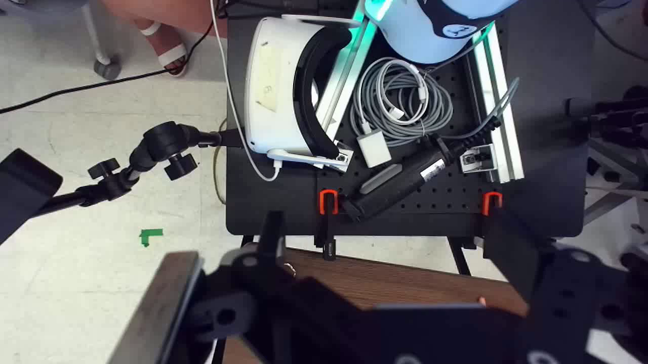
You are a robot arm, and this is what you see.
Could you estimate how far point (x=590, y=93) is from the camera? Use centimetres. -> The depth is 63 cm.
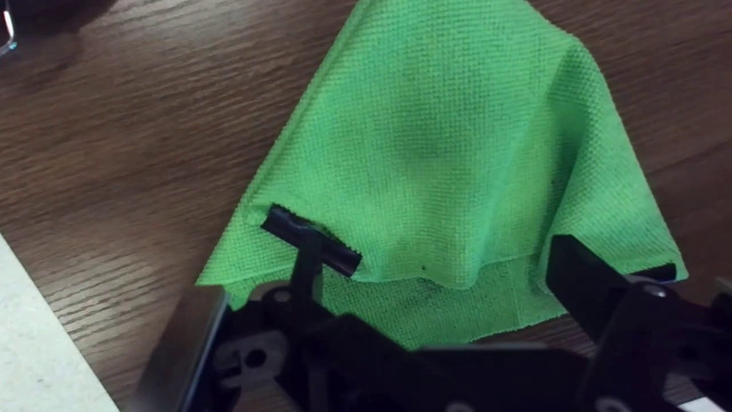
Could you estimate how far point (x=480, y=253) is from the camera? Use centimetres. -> The depth is 18 cm.
